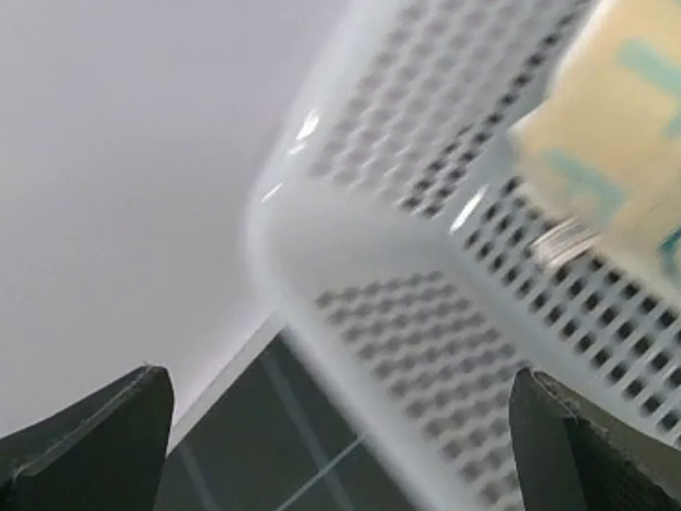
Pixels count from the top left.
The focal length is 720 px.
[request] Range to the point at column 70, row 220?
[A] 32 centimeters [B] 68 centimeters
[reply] A
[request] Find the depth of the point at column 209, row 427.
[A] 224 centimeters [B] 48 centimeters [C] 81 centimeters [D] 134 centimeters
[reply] B
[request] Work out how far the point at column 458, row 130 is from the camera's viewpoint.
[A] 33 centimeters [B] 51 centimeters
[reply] A
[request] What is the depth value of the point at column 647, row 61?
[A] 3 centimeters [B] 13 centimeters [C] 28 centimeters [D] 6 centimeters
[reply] C
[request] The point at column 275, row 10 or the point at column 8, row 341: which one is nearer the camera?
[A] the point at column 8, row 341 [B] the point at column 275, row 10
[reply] B
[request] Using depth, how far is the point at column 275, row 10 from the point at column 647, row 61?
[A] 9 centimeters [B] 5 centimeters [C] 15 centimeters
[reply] C
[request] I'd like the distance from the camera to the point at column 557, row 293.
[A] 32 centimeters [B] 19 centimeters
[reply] A
